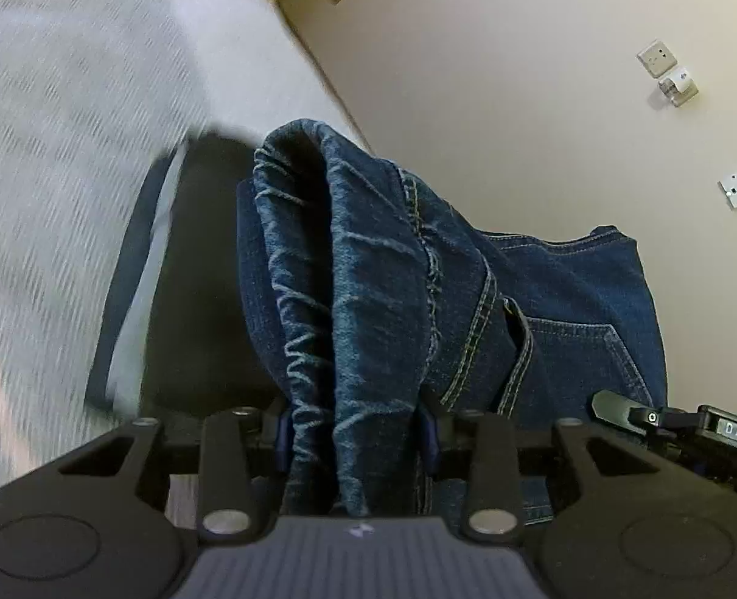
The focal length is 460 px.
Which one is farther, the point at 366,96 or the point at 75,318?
the point at 366,96

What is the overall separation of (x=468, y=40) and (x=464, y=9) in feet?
0.362

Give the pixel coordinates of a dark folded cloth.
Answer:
(202, 274)

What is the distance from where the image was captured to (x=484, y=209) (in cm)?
138.1

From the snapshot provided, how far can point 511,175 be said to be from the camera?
1289 millimetres

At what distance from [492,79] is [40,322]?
134.9 centimetres

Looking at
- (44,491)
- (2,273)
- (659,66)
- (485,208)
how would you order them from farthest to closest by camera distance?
(485,208), (659,66), (2,273), (44,491)

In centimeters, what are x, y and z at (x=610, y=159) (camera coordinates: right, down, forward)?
(64.9, -37.3, 106.5)

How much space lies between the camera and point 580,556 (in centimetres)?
5.2

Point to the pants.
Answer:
[373, 286]

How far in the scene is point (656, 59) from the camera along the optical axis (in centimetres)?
89.5

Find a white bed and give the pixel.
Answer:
(38,170)

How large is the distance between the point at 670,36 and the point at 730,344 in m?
0.824

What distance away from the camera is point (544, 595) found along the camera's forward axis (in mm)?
47

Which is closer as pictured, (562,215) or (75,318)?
(75,318)

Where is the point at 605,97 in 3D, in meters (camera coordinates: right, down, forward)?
(0.638, -0.540, 1.026)

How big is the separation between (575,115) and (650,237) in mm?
392

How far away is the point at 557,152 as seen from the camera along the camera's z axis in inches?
45.92

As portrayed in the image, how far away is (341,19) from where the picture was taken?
152.0cm

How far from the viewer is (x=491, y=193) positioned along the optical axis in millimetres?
1352
